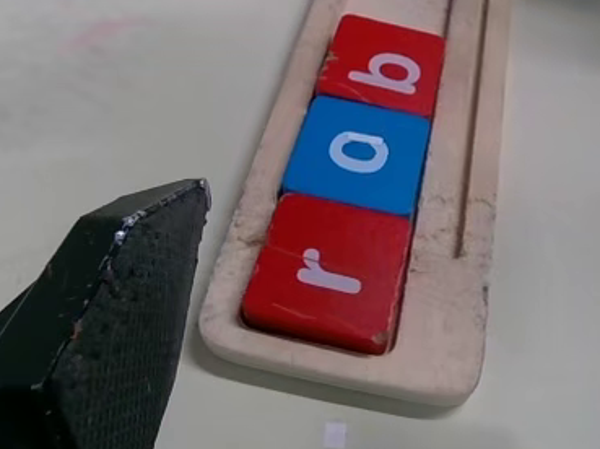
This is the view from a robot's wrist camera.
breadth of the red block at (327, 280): 30 millimeters.
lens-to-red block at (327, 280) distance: 131 millimeters.
